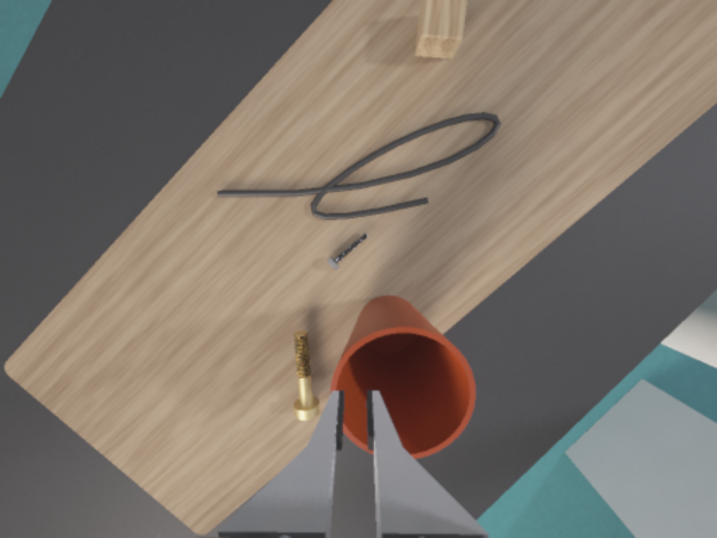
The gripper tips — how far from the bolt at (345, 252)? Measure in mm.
approximately 132 mm
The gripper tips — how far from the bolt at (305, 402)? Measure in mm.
approximately 142 mm
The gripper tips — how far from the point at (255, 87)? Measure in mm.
approximately 235 mm
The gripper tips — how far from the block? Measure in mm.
approximately 233 mm
